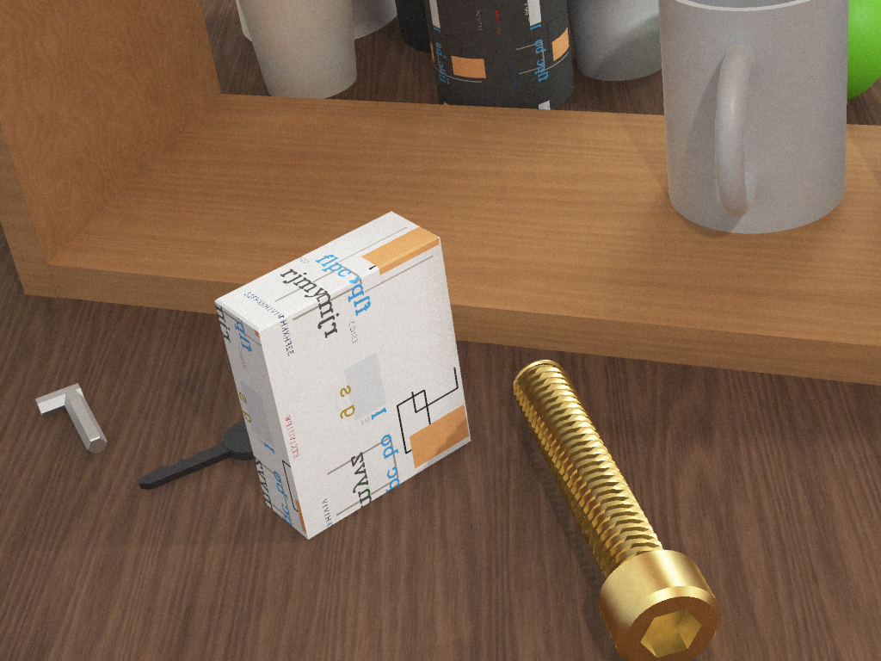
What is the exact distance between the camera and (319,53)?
762 millimetres

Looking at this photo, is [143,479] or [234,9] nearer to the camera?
[143,479]

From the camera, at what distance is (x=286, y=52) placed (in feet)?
2.491

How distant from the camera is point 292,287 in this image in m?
0.470

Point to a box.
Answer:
[347,370]

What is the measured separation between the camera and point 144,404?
576 mm

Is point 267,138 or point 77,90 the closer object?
point 77,90

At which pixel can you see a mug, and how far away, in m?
[780,110], 0.558 m

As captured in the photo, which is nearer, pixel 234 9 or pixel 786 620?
pixel 786 620

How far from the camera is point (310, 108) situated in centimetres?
73.1

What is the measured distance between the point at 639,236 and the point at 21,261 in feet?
0.845

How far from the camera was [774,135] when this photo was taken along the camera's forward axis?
1.850ft

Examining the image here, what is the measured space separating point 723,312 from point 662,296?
0.082 feet

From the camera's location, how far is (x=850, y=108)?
696 mm

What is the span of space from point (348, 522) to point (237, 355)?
0.071 metres

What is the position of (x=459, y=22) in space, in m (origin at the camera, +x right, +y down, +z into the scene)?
(0.009, -0.139, 0.695)

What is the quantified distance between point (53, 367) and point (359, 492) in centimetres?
16.5

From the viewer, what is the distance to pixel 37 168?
2.059ft

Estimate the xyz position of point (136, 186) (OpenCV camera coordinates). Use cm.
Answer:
(-13.7, -6.5, 68.9)
